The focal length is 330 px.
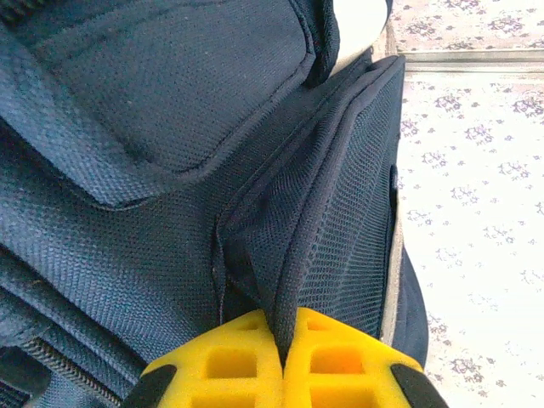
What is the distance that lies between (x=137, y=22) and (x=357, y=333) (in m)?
0.081

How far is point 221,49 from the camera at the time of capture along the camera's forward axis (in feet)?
0.278

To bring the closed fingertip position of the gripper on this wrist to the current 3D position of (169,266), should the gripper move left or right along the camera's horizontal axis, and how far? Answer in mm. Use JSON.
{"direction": "left", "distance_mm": 27}

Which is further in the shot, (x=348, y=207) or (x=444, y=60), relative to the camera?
(x=444, y=60)

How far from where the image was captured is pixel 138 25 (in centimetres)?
6.7

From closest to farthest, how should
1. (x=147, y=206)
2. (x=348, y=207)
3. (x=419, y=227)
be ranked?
1. (x=147, y=206)
2. (x=348, y=207)
3. (x=419, y=227)

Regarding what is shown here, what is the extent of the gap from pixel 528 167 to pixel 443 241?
0.182 metres

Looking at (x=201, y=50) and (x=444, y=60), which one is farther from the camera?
(x=444, y=60)

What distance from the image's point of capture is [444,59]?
0.635m

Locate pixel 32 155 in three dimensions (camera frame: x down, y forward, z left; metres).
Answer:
(-0.009, 0.060, 0.044)

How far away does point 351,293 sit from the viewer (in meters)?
0.116

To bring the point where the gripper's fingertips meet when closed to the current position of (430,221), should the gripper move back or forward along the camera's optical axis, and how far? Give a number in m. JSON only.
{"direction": "forward", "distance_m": 0.505}

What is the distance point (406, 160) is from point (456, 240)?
0.174m

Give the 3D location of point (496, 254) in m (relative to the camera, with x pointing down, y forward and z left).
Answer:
(0.082, 0.541, -0.362)

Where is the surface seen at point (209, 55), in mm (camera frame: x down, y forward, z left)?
(-37, 81, 16)

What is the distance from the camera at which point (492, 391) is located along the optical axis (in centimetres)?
50.4

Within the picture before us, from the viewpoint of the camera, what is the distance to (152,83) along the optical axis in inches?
2.75

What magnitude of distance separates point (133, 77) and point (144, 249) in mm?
37

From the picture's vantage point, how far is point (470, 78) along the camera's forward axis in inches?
24.60

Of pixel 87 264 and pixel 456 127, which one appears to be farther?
pixel 456 127

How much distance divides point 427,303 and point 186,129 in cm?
59.5

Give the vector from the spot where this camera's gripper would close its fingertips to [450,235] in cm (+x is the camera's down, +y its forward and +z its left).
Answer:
(1.8, 48.6, -30.2)

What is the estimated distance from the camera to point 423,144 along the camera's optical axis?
0.636 meters

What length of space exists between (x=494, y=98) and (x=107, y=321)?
713 mm

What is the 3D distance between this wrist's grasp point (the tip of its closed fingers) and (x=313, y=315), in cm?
1.4

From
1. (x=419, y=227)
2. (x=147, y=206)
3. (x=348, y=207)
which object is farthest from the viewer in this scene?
(x=419, y=227)

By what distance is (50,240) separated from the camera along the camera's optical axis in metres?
0.064
